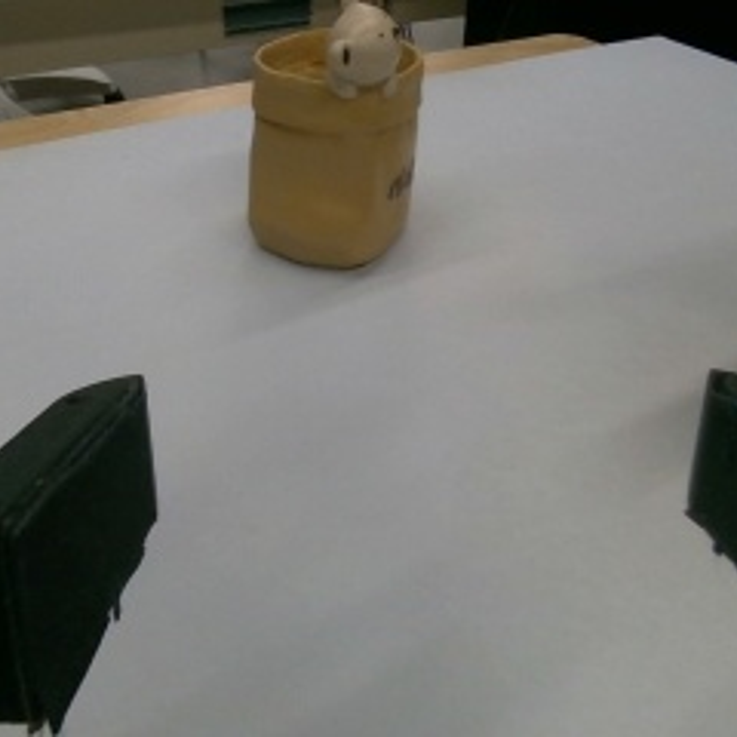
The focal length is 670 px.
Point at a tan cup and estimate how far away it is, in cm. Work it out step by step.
Location: (333, 145)
Edge pixels: (252, 141), (414, 155)
Apparent size = √((414 − 252)² + (155 − 141)²) = 163 px
Physical size ≈ 6.7 cm
Depth = focal length × physical size / apparent size = 670 × 6.7 / 163 = 27.5 cm
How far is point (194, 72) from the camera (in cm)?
168.5
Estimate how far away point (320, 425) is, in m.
0.223
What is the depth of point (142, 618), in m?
0.170
